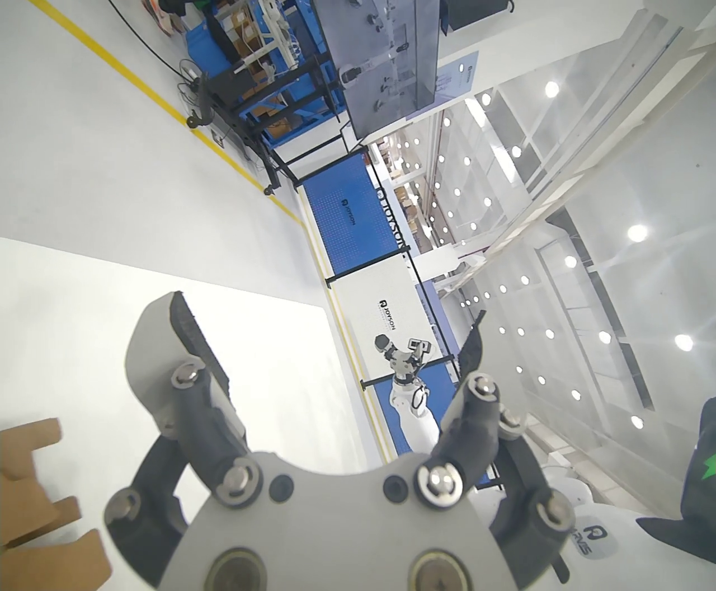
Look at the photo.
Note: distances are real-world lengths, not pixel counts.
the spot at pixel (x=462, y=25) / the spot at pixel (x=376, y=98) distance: 4.8 ft.
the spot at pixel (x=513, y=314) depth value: 21.5 ft.
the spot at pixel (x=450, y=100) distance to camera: 10.7 ft.
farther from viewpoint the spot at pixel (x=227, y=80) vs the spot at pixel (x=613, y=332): The spot at pixel (x=613, y=332).
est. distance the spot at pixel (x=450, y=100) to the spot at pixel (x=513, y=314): 17.2 ft.
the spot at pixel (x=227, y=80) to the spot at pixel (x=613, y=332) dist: 20.7 ft.
